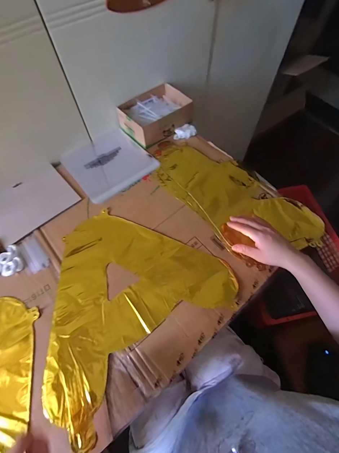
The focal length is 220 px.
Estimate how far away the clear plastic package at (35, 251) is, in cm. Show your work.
Endpoints: (25, 237), (42, 270)
Physical span ~ 7.9 cm
Apparent span = sqrt((42 - 25)**2 + (270 - 237)**2) = 37 px
Distance from the camera = focal length * physical span / apparent span = 220 * 7.9 / 37 = 47.0 cm
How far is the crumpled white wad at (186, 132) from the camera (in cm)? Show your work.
Endpoints: (173, 138), (195, 128)
Physical span ~ 7.1 cm
Apparent span = sqrt((195 - 173)**2 + (138 - 128)**2) = 24 px
Distance from the camera = focal length * physical span / apparent span = 220 * 7.1 / 24 = 65.1 cm
